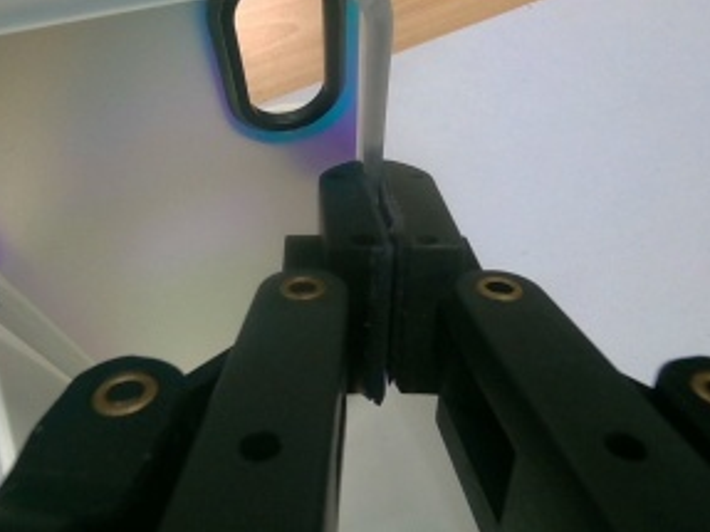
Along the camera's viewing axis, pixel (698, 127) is 0.258 m out.
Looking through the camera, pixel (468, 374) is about 0.080 m away.
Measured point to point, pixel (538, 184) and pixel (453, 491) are 0.135 m apart.
